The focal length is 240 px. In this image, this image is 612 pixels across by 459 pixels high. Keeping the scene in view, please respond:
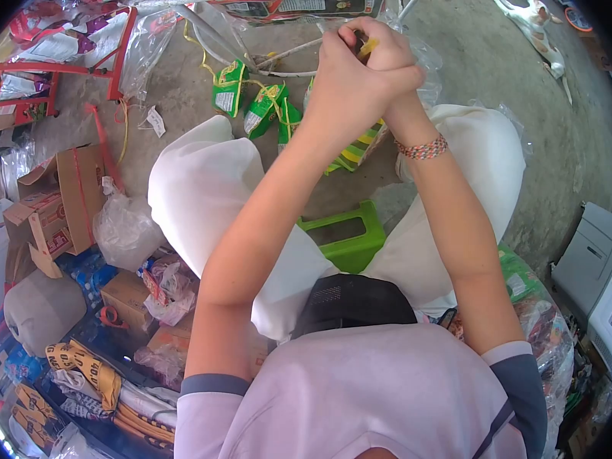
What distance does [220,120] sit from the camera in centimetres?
50.0

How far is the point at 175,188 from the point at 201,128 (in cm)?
24.4

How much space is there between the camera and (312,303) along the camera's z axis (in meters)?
0.352

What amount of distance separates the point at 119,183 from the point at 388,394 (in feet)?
3.486

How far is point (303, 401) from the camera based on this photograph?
158 millimetres

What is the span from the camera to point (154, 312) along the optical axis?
0.800 m

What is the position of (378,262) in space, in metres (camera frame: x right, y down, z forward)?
(0.141, 0.064, 0.440)

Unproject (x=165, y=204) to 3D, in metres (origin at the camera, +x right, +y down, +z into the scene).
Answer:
(-0.165, -0.031, 0.242)

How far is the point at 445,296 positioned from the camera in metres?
0.345

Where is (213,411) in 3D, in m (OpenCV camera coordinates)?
(-0.080, 0.160, 0.149)

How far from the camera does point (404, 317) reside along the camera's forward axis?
326 millimetres

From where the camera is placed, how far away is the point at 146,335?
0.796 meters

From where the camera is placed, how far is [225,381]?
0.186 meters

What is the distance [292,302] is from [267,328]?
0.076m

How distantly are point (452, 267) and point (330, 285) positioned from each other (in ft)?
0.650

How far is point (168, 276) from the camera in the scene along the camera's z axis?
0.784 meters
